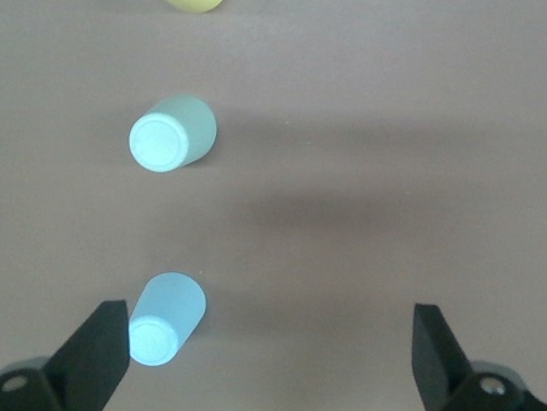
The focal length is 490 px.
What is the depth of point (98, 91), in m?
0.525
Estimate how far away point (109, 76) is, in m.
0.522
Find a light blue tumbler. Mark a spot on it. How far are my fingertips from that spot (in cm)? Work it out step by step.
Where the fingertips would meet: at (276, 315), depth ≈ 16.4 cm
Light blue tumbler: at (170, 309), depth ≈ 50.5 cm
Forward = object depth - fingertip depth = 50.5 - 16.4 = 34.1 cm
Right of the fingertips ≈ -13.3 cm
Down from the fingertips ≈ 11.8 cm
Straight-line distance = √(forward² + right² + down²) = √(34.1² + (-13.3)² + 11.8²) = 38.5 cm
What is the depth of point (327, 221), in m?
0.549
